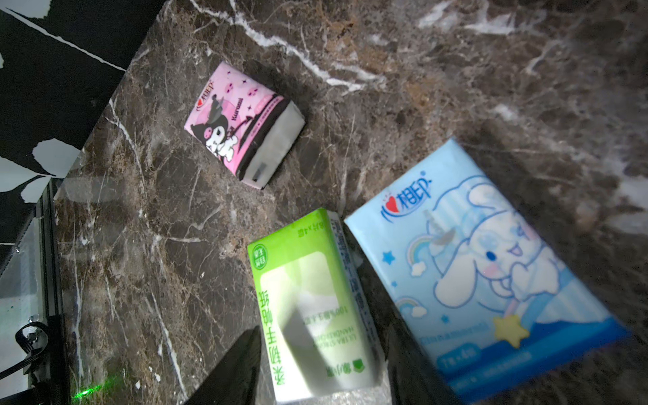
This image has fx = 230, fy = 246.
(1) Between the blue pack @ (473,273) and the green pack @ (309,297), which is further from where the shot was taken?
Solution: The green pack.
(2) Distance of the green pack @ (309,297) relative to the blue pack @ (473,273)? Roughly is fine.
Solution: approx 65 mm
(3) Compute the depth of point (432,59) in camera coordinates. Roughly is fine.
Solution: Roughly 118 mm.
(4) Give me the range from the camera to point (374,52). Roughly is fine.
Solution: It's roughly 134 mm from the lens.
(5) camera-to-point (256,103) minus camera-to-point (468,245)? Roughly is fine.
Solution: By about 56 mm.
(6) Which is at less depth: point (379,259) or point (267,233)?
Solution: point (379,259)
